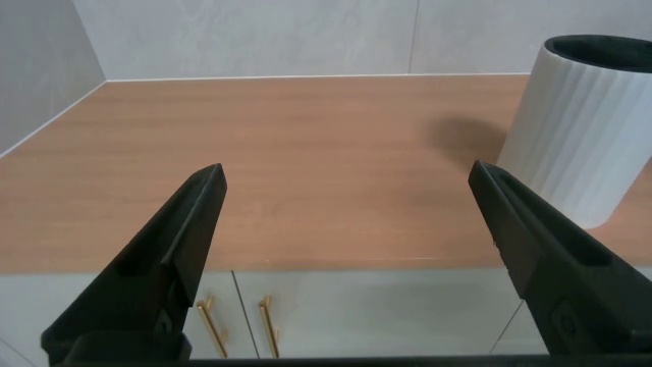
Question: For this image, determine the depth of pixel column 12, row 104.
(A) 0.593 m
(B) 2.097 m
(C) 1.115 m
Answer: A

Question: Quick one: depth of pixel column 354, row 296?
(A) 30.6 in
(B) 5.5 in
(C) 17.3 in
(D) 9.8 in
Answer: C

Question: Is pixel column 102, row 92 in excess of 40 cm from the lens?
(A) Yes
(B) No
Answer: A

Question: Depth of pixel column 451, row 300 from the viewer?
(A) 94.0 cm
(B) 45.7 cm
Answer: B

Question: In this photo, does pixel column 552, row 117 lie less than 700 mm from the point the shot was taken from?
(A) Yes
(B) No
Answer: A

